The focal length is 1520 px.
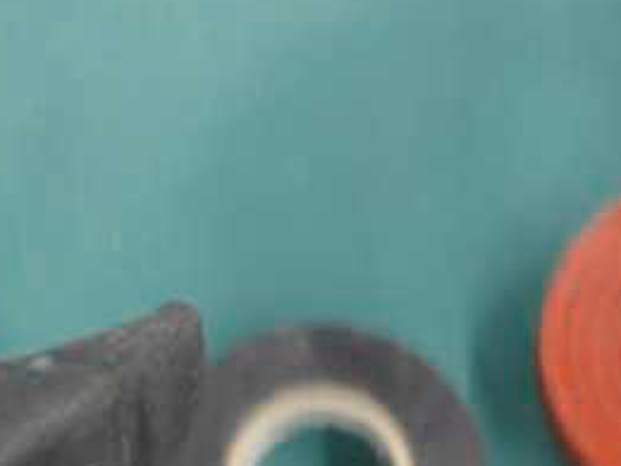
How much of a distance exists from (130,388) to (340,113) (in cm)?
21.5

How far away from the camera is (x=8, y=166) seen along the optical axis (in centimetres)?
35.0

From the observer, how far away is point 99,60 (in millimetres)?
358

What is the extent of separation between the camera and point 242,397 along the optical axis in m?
0.31

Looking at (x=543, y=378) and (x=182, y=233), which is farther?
(x=182, y=233)

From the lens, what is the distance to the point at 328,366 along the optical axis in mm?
315

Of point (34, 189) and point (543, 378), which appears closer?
point (543, 378)

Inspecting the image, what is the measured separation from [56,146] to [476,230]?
0.10m

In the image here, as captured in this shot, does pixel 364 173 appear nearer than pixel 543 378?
No

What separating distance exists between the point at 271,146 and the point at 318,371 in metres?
0.06

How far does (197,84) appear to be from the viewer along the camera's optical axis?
0.35 meters

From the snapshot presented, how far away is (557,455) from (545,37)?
9.9 centimetres

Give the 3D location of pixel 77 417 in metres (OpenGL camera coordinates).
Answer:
(-0.019, -0.015, -0.128)

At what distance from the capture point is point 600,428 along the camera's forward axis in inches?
12.08

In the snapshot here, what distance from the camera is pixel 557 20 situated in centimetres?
35.7

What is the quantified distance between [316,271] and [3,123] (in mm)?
80

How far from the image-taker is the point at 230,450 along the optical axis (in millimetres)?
310

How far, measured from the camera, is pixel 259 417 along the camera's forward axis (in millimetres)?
312

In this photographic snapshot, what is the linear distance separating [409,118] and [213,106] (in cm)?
4.5

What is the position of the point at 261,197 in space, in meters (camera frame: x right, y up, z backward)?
(-0.011, 0.008, -0.346)

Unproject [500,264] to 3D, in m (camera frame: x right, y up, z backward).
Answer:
(0.042, -0.007, -0.339)
